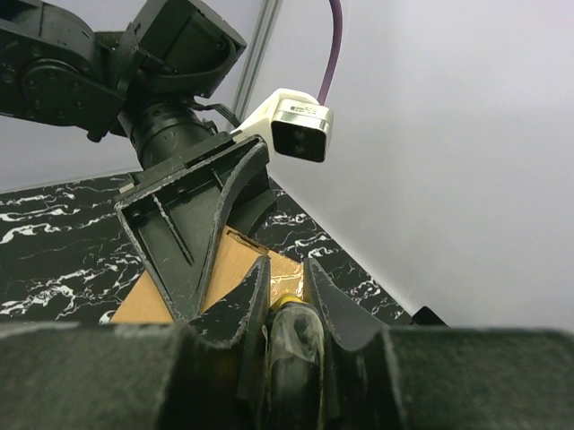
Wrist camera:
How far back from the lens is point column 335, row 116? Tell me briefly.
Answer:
The camera is separated from point column 335, row 116 by 0.781 metres.
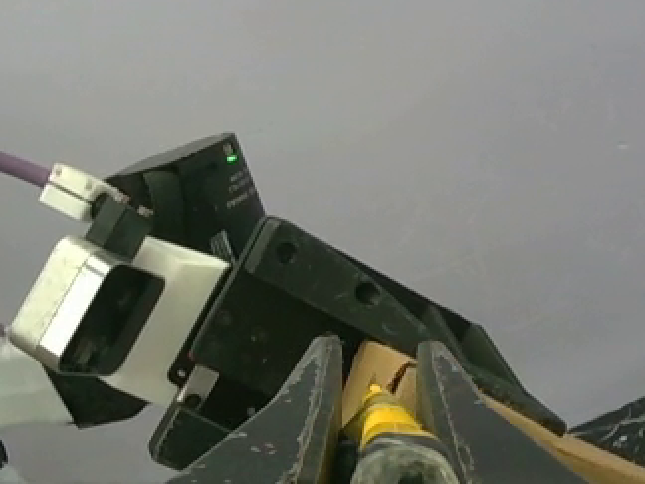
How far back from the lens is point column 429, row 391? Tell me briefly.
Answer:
The camera is separated from point column 429, row 391 by 0.113 metres.
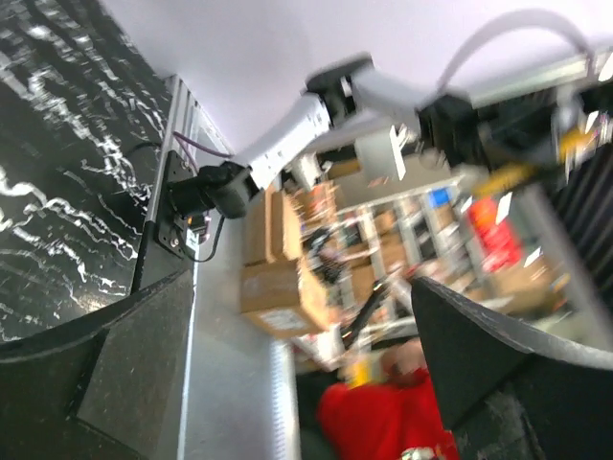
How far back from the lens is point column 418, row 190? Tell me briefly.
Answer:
The camera is separated from point column 418, row 190 by 4.316 metres.
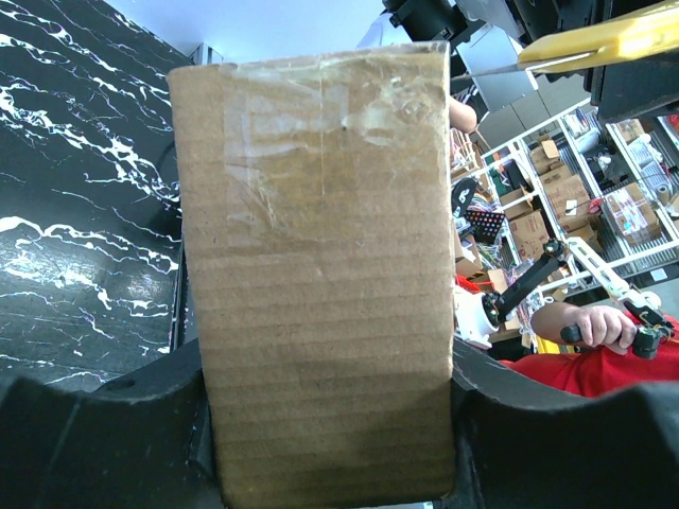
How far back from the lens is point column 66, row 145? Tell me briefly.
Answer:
The camera is separated from point column 66, row 145 by 0.456 metres.
